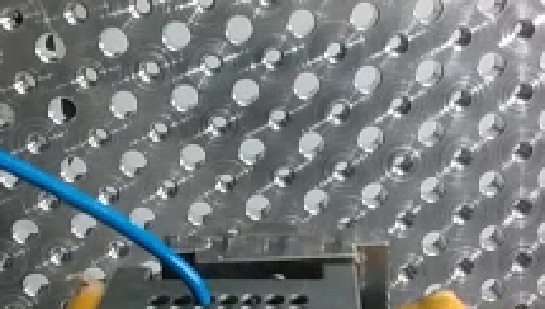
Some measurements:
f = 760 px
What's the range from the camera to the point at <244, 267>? Close to 13.2cm.
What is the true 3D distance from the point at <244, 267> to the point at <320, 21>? Somewhere around 13.1cm.
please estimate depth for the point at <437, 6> 24.6cm, roughly.
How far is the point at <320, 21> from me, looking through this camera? 24.6cm or so.
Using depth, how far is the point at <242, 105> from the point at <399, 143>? I'd say 5.4cm.
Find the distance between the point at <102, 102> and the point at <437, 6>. ~11.2cm
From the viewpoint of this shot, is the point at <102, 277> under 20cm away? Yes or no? no
